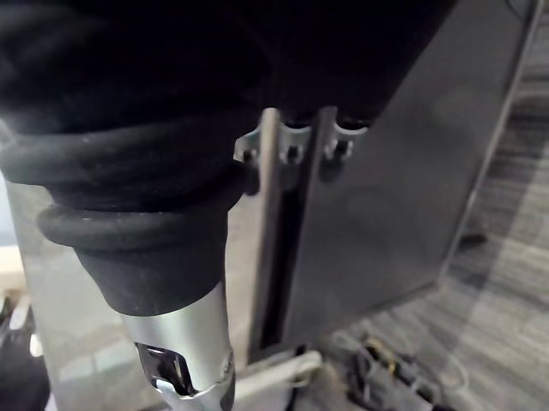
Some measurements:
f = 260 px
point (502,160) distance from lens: 460 mm
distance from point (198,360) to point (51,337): 149 mm
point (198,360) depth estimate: 80 mm
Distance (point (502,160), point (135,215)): 613 mm
